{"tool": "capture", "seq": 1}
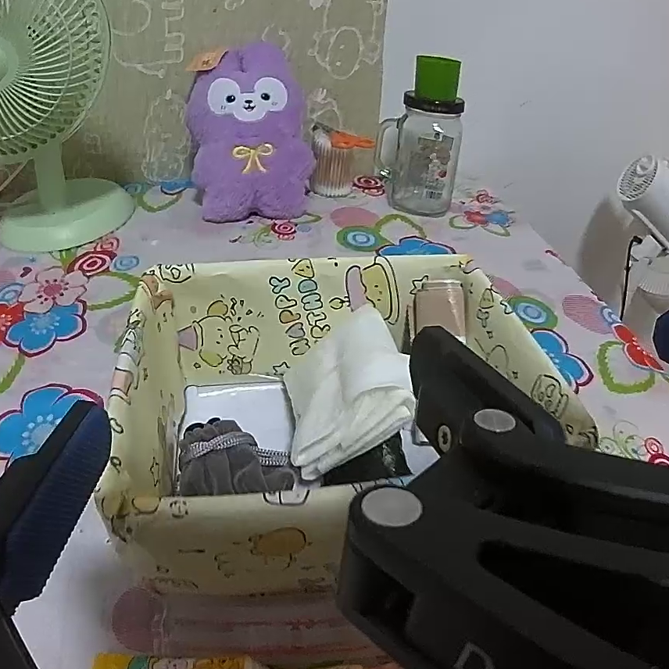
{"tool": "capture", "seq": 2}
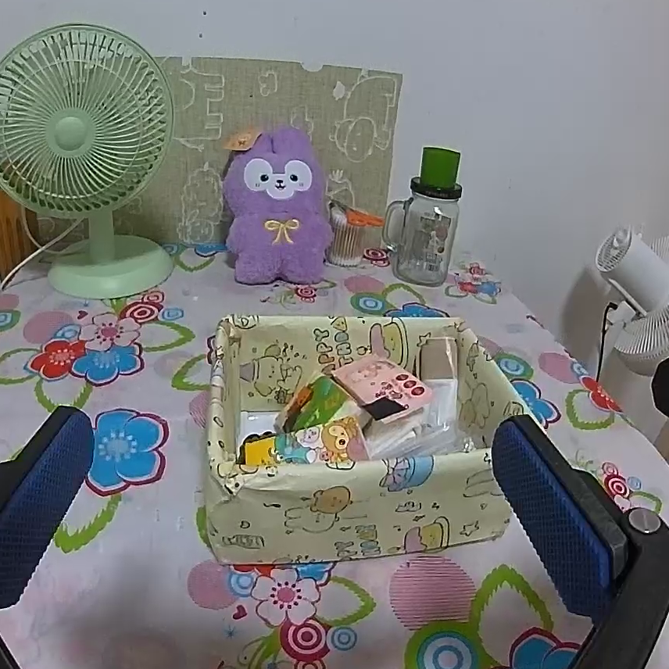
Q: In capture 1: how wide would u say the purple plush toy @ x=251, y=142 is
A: roughly 13.3 centimeters
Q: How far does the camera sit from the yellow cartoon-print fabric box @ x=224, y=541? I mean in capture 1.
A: roughly 14.1 centimeters
